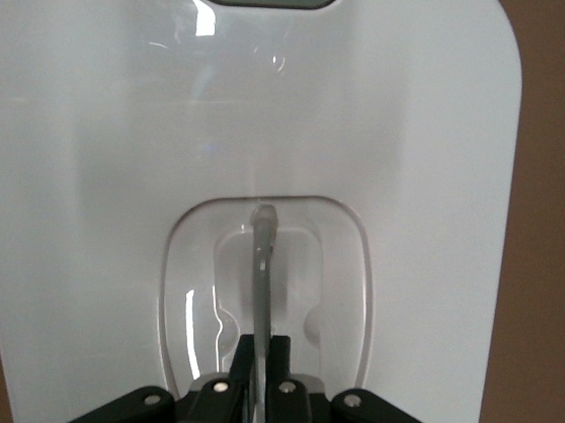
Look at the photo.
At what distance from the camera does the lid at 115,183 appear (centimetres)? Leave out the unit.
20.4

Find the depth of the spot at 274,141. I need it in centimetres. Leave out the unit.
20.8

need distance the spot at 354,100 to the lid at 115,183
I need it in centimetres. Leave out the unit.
13.2

